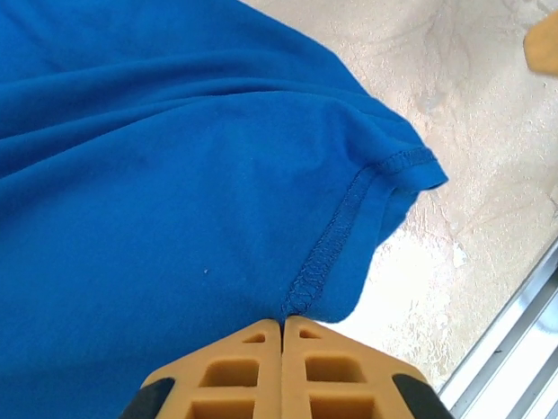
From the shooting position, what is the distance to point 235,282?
0.145m

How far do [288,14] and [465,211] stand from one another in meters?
0.168

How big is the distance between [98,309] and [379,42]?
223mm

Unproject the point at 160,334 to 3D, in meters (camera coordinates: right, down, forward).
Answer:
(-0.050, 0.053, 0.147)

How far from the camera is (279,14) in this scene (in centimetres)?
22.1

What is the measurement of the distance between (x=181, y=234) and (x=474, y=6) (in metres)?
0.249

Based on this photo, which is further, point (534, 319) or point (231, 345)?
point (534, 319)

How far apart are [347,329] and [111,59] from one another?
0.675 ft

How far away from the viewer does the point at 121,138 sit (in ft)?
0.541

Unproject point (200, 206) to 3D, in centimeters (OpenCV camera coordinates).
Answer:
(-3.6, -0.1, 16.0)

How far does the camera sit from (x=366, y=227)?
0.475ft

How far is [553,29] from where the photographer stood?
12.8 centimetres

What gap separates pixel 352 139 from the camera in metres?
0.158

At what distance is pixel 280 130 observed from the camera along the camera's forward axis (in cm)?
16.3

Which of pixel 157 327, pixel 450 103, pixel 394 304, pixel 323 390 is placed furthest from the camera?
pixel 450 103

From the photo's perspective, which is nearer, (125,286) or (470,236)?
(125,286)

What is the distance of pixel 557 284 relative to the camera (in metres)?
0.222

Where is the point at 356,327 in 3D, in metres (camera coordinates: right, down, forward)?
(0.045, 0.069, 0.204)

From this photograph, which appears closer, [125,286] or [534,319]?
[125,286]

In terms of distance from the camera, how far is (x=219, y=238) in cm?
15.3

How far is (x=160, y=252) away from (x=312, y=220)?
2.71 inches

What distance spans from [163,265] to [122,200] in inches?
1.49

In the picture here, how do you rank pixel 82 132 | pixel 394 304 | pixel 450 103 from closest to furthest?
pixel 82 132, pixel 394 304, pixel 450 103
